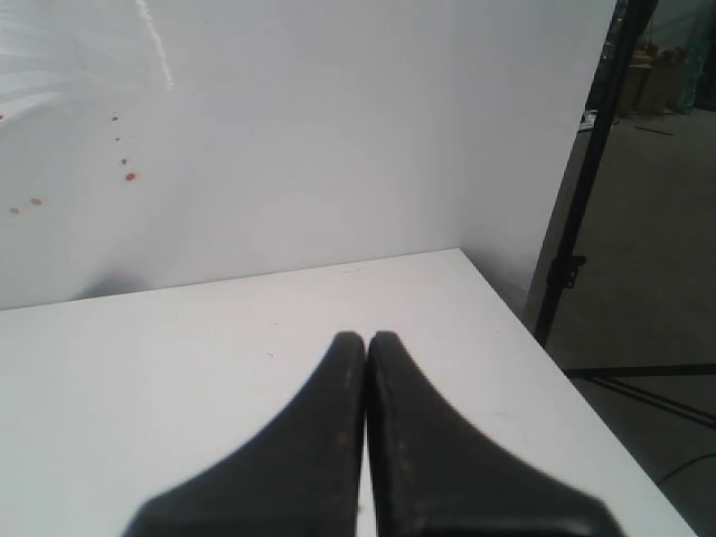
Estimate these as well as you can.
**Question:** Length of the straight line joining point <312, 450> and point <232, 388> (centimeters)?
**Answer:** 45.3 centimetres

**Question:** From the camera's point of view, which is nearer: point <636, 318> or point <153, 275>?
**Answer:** point <153, 275>

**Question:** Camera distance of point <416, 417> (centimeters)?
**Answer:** 8.1 centimetres

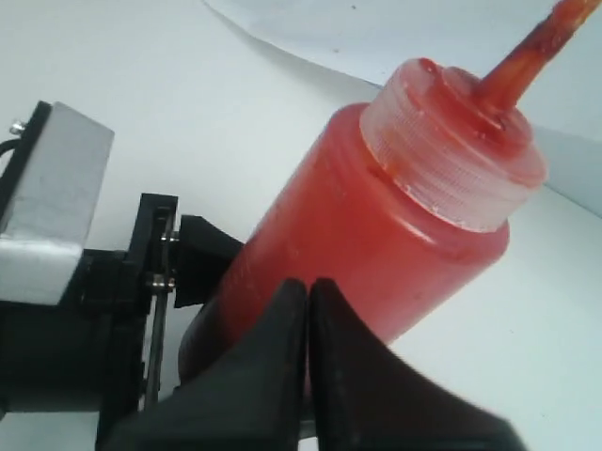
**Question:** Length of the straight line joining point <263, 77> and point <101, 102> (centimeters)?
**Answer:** 16.3 centimetres

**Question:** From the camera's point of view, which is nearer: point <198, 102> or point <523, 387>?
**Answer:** point <523, 387>

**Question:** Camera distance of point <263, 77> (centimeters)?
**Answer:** 49.3 centimetres

